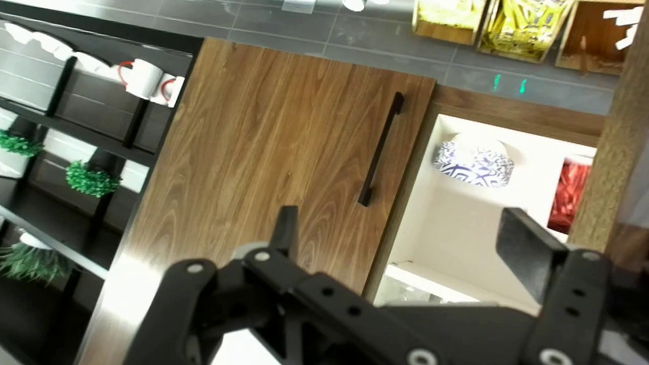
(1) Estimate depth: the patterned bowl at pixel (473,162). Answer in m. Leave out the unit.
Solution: 0.675
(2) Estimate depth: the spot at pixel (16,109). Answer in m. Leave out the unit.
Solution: 1.114
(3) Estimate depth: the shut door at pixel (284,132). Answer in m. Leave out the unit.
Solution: 0.795
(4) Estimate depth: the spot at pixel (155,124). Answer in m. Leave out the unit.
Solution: 1.219
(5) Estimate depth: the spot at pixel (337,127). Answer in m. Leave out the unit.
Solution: 0.755
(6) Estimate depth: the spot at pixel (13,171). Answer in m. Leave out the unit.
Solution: 1.233
